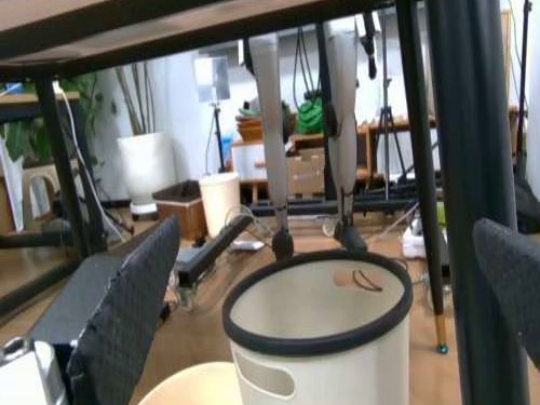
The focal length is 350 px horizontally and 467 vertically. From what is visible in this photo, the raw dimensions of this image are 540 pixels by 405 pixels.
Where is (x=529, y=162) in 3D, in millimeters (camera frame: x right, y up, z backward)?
(1377, 159, -1764)

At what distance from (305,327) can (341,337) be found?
21.2 centimetres

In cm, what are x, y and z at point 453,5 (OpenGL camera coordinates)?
(11.7, 9.4, -21.8)

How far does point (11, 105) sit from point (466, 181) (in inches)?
77.40

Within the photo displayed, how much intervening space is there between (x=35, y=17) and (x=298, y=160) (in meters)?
1.602

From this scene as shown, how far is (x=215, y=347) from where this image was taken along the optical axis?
1.206 meters

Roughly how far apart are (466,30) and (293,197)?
200.5cm

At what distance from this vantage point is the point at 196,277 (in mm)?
1414

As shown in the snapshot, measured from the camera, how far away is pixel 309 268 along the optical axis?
525mm

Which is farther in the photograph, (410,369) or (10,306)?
(10,306)

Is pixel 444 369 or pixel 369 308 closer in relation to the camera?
pixel 369 308

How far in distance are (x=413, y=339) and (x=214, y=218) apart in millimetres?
1324

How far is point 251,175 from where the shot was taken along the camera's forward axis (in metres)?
2.464

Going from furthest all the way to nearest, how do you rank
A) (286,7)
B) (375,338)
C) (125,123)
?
(125,123)
(286,7)
(375,338)

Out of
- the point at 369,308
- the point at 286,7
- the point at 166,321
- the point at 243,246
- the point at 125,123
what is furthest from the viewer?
the point at 125,123

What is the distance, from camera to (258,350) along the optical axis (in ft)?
1.132

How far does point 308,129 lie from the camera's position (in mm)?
2320

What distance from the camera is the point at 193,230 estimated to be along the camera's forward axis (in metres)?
2.193

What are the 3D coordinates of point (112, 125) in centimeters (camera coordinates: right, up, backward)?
(-137.6, 50.1, -318.5)

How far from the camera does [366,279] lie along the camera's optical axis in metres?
0.481

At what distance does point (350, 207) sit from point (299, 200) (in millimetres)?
491

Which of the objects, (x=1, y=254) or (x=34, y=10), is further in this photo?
(x=1, y=254)

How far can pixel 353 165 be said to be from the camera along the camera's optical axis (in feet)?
5.645
